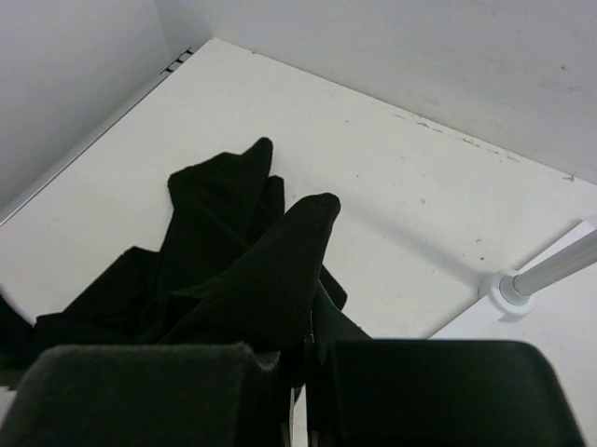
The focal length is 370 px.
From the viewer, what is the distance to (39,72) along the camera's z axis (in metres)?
0.542

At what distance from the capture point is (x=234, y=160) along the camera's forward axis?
0.518m

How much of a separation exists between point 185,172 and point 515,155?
49.6cm

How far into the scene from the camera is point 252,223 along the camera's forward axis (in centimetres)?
44.0

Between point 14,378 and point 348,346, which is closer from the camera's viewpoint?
point 348,346

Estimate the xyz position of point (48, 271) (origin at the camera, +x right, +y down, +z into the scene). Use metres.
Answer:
(-0.309, 0.055, 0.439)

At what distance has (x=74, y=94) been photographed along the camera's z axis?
23.72 inches

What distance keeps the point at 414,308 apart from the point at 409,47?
36.3cm

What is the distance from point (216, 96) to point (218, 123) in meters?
0.062

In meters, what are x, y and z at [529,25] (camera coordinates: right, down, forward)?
(0.267, -0.237, 0.428)

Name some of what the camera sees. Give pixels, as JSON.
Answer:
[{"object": "shirt", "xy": [253, 279]}]

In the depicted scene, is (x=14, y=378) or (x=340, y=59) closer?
(x=14, y=378)

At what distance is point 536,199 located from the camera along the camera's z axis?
52.2 centimetres

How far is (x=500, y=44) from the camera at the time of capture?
1.502 feet

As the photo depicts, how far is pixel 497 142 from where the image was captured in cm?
56.5

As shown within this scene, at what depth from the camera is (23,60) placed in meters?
0.517

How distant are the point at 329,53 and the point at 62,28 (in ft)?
1.335

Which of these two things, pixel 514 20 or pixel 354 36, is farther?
pixel 354 36
